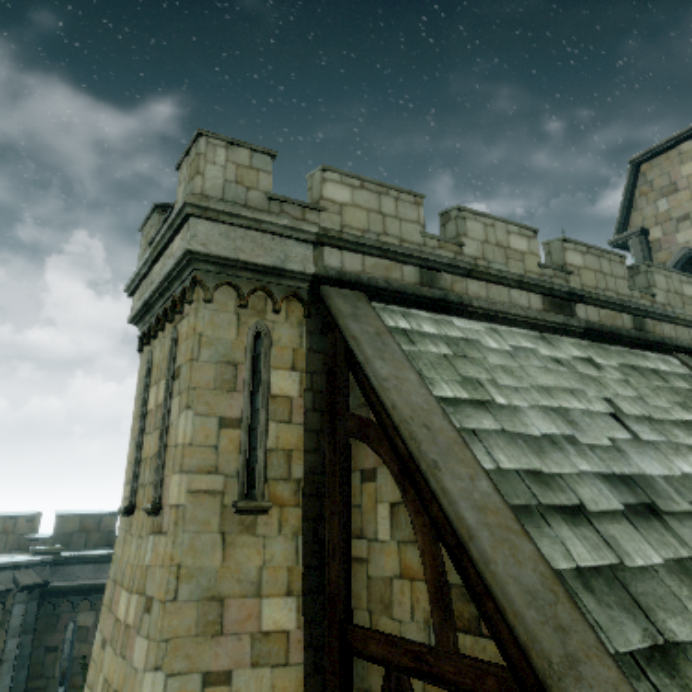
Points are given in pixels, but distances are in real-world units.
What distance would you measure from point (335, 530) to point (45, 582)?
54.7 ft

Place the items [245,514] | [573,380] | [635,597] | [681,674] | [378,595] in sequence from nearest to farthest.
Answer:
[681,674], [635,597], [378,595], [245,514], [573,380]

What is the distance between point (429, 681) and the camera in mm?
6517

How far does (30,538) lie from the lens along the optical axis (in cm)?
2480

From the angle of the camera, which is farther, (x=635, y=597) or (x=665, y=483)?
(x=665, y=483)

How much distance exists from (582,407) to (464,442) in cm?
341

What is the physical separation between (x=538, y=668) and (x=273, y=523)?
4.14 metres

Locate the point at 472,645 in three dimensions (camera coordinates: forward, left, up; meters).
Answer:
(6.13, -1.22, -2.82)

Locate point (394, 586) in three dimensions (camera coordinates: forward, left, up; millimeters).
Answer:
(7322, -577, -2727)

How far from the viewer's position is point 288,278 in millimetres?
9176

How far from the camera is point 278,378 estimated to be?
887cm

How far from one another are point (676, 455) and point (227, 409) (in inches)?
277

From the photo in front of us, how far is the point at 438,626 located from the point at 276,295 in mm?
4890

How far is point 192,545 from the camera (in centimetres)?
780

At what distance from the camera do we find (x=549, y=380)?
1009 centimetres

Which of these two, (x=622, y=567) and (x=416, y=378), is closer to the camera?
(x=622, y=567)

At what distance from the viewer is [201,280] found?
27.8 ft

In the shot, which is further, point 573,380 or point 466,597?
point 573,380

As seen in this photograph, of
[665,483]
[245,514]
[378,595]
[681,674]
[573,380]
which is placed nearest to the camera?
[681,674]

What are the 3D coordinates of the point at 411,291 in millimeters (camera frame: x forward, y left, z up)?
(10151, -1138, 985)

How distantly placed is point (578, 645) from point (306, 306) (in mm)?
5650

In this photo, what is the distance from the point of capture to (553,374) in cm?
1036

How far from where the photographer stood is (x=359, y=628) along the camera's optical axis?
773 centimetres
